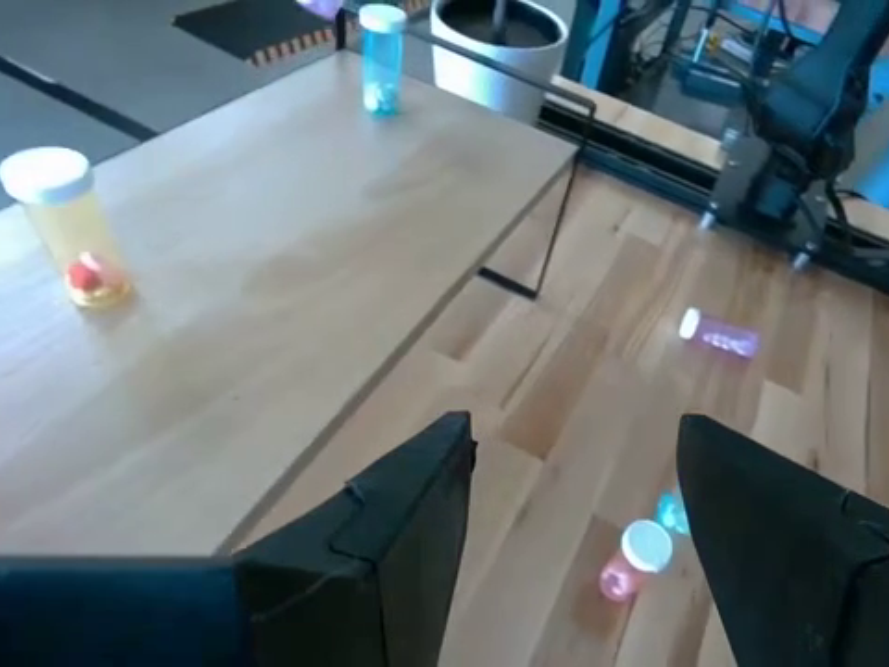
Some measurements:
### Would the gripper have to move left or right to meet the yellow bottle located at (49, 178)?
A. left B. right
A

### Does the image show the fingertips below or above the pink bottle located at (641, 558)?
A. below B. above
B

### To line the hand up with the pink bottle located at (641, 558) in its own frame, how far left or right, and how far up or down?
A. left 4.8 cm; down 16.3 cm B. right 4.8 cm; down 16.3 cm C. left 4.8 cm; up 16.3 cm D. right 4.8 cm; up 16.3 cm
B

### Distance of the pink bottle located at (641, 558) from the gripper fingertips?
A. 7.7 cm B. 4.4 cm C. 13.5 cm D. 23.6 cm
D

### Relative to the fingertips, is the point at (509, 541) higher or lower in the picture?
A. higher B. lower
B

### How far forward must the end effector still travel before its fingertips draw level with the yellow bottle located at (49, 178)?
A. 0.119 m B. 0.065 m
A

